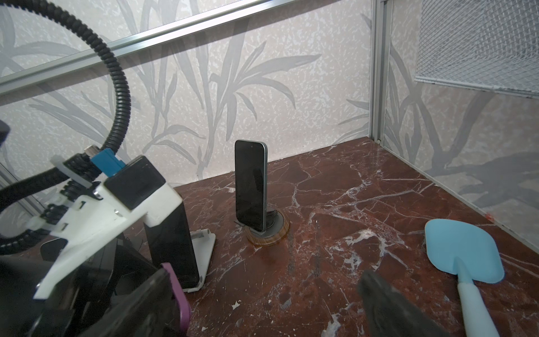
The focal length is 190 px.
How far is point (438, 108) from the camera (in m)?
0.402
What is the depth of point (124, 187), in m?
0.130
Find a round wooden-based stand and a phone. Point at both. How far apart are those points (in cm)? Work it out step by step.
Round wooden-based stand: pixel (266, 239), depth ≈ 35.7 cm
Phone: pixel (249, 151), depth ≈ 31.6 cm
Gap across the image ≈ 15.4 cm
Depth gap = 35.7 - 31.6 = 4.1 cm
Straight-line distance = √(gap across the image² + depth gap²) = √(15.4² + 4.1²) = 15.9 cm
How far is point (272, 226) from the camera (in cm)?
37.5
